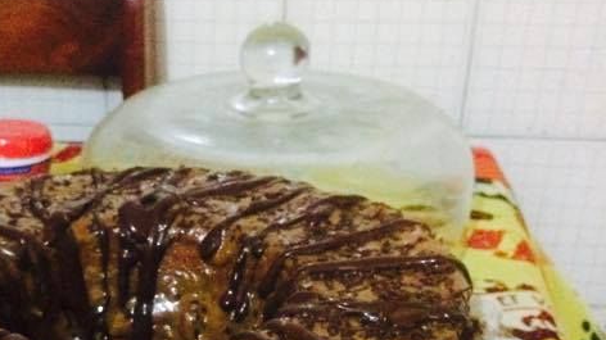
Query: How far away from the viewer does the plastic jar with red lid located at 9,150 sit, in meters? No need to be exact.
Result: 0.99 m
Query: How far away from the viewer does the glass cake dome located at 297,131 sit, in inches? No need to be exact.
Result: 37 in
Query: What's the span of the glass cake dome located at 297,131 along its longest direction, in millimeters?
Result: 228 mm
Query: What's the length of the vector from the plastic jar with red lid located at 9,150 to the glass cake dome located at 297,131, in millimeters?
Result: 189 mm
